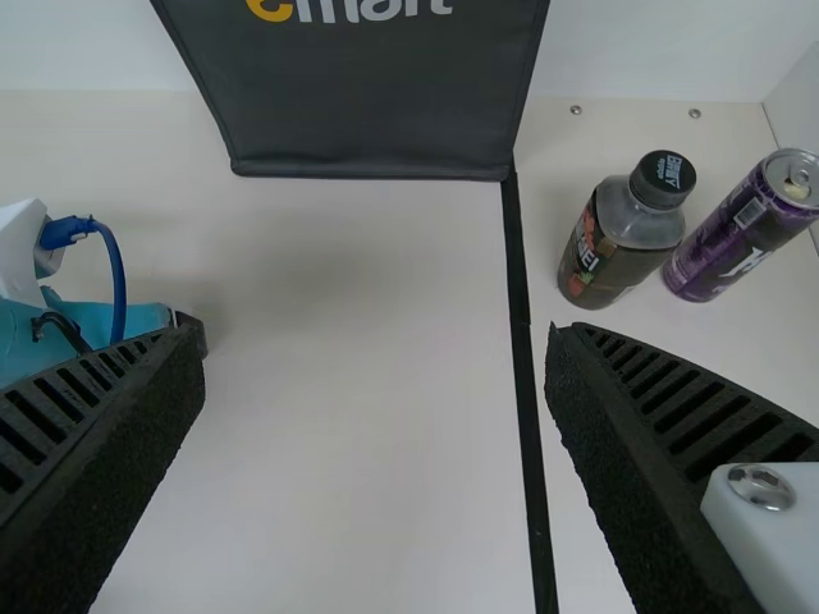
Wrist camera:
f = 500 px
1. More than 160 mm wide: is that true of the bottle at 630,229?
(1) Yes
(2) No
(2) No
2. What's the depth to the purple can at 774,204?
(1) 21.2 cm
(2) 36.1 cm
(2) 36.1 cm
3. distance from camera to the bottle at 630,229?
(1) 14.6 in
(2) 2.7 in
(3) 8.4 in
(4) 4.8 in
(1) 14.6 in
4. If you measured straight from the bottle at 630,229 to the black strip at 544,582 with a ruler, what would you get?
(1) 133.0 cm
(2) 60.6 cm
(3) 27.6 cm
(3) 27.6 cm
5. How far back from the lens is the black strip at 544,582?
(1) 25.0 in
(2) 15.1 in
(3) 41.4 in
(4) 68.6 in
(2) 15.1 in
